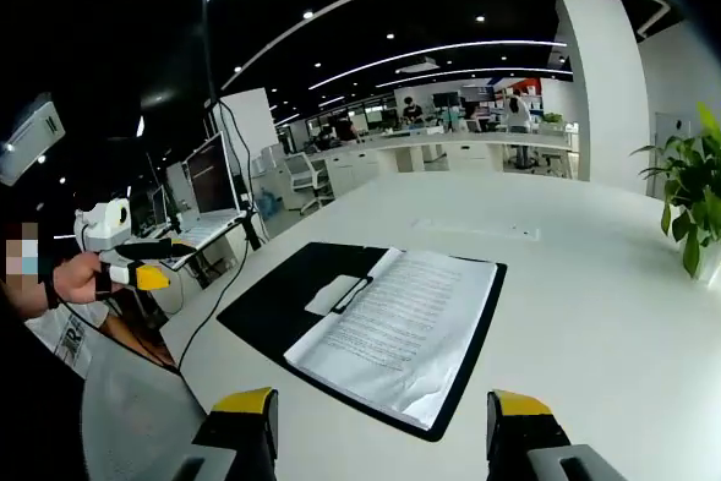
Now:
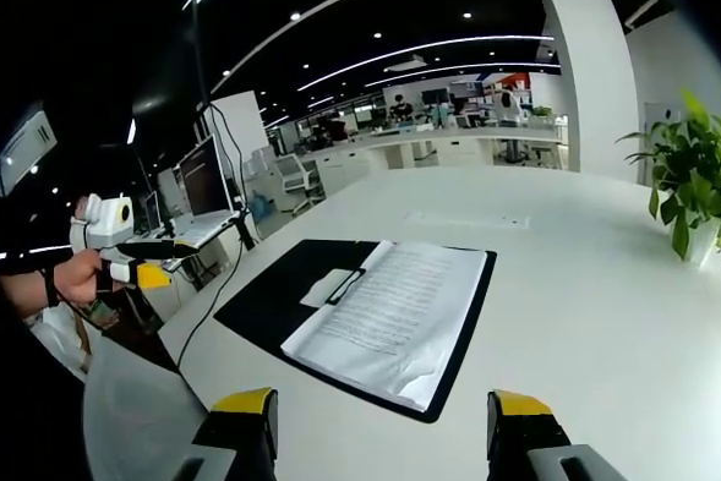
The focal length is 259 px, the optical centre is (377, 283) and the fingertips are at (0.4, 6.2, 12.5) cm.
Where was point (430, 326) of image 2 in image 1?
[437, 341]
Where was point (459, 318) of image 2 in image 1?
[467, 333]
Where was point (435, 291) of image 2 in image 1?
[443, 304]
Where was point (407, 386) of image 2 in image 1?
[412, 405]
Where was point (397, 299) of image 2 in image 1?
[404, 311]
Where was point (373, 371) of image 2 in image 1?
[379, 386]
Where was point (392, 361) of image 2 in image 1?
[397, 377]
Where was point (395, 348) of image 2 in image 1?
[402, 363]
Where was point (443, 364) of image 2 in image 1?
[450, 380]
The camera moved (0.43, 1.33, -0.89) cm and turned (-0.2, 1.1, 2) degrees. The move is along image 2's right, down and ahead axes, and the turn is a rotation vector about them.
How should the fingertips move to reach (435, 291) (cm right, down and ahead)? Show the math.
In image 1: (443, 304)
Lens distortion: small
Corrected for the turn = (443, 304) rotated by (0.2, -1.1, -2) degrees = (438, 301)
Parallax in y = 301 - 291 = 10 px
Pixels from centre = 301 - 283 = 18 px
Depth = (focal length * move down - pixels from centre * move ahead) / parallax = (259 * 1.33 - 18 * (-0.89)) / 10 = (344.47 - (-16.02)) / 10 = 360.49 / 10 = 36.0 cm
Right of the camera ≈ 8.2 cm
Down from the camera ≈ 1.2 cm
Offset = (right, down, depth) - fingertips = (8.2, 1.2, 36.0) - (0.4, 6.2, 12.5) = (7.8, -5.0, 23.5) cm
Is that point where the fingertips would close? no
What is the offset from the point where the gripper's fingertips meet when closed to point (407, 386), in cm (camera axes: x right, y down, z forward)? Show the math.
In image 1: (412, 405)
Lens distortion: too large to triangulate
Estimated depth ≈ 24.4 cm
Right of the camera ≈ 3.0 cm
Down from the camera ≈ 10.4 cm
Offset = (right, down, depth) - fingertips = (3.0, 10.4, 24.4) - (0.4, 6.2, 12.5) = (2.6, 4.2, 11.9) cm
Is that point where the fingertips would close? no
